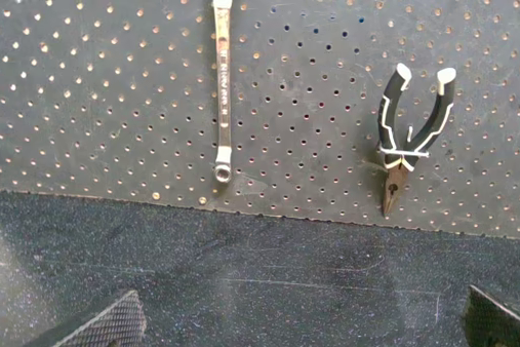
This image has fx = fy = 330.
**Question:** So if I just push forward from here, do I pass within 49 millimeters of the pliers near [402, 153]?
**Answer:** No

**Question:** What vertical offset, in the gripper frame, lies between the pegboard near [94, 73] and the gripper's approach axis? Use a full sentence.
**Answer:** For the arm to point straight at the pegboard near [94, 73], its up/down shift in the gripper's own frame is 30 millimeters up.

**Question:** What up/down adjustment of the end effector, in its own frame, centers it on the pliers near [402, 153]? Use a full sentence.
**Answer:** The TCP, moving up or down in the gripper's own frame to center on the pliers near [402, 153], needs to go 34 millimeters down.

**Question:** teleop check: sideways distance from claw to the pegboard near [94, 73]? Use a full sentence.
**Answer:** The lateral shift required before the jaws line up with the pegboard near [94, 73] is 206 millimeters to the left.

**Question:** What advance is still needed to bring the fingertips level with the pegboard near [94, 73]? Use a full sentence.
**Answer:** The along-axis distance from the fingertips to the pegboard near [94, 73] works out to 244 millimeters.

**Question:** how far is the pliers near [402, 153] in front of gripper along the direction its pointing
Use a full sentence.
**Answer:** Counting only the direction the gripper points, the pliers near [402, 153] are ahead of the jaw tips by 218 millimeters.

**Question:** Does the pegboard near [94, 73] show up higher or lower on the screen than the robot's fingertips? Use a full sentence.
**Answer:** In the photo, the pegboard near [94, 73] appears higher than the robot's fingertips.

